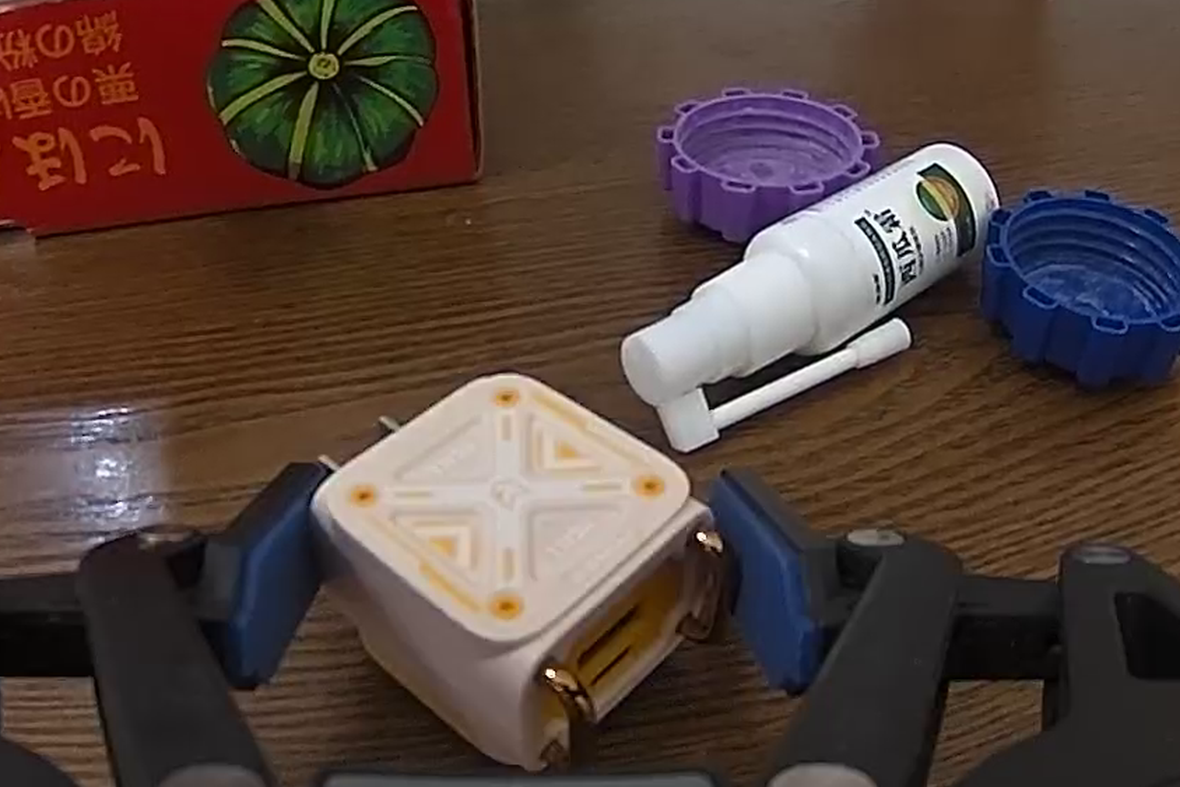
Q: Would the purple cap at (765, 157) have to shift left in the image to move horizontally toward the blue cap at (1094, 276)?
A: no
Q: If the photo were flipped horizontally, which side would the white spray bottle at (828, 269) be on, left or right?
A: left
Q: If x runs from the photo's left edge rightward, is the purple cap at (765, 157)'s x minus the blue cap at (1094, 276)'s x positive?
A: no
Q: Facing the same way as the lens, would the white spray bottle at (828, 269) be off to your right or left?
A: right
